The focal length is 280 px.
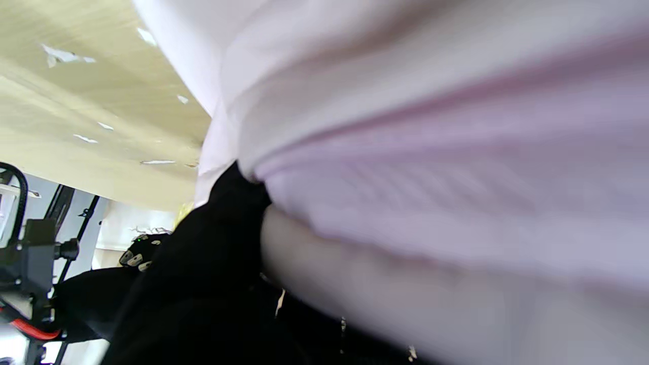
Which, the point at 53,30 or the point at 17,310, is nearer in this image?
the point at 53,30

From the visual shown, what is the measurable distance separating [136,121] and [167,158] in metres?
0.10

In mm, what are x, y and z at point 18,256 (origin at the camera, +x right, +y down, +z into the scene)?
(-202, 47, 186)

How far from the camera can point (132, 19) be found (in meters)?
0.14

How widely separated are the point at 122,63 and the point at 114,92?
0.05 m

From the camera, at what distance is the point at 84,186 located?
2.176 feet

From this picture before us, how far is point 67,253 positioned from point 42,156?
14.22 inches

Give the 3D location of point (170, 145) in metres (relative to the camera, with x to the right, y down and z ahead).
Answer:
(-0.166, -0.049, 0.319)

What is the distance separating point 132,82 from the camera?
201mm

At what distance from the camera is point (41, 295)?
0.20 m

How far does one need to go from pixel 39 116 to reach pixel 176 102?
19.2 centimetres

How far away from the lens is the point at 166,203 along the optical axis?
73.9 cm

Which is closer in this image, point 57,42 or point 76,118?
point 57,42

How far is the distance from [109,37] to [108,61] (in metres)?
0.03

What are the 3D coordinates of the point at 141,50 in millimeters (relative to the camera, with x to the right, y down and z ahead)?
(-104, -82, 165)

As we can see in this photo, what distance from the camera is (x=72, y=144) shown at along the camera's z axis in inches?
14.14

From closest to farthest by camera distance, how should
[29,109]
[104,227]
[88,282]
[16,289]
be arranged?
1. [16,289]
2. [88,282]
3. [29,109]
4. [104,227]

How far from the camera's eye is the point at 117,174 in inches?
19.63

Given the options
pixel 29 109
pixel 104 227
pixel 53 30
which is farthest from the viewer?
pixel 104 227

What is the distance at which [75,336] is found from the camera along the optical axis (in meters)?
0.22

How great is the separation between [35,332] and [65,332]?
0.03 meters

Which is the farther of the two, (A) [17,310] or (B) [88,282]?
(B) [88,282]

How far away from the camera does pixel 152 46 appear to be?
160 mm
